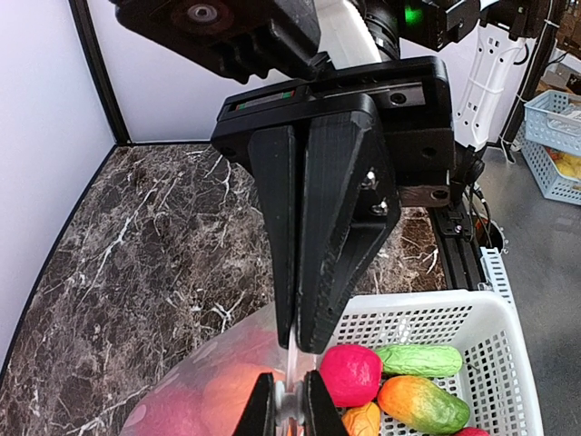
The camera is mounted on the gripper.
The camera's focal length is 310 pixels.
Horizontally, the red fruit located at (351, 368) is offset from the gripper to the right.
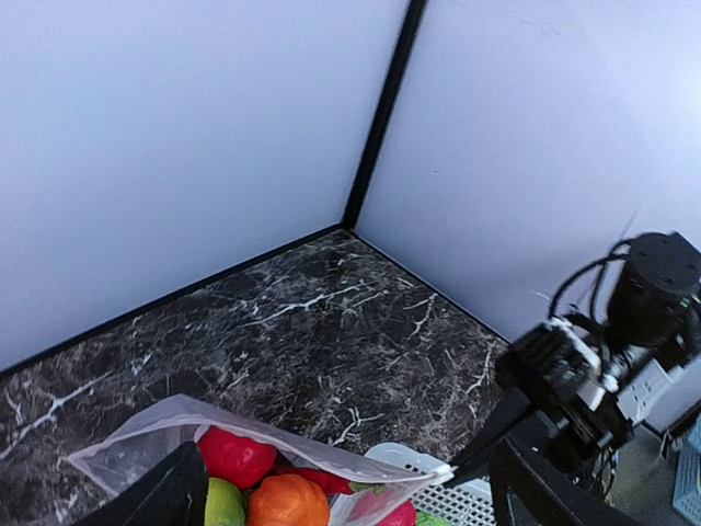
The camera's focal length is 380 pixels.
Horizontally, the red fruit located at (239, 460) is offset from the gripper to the left.
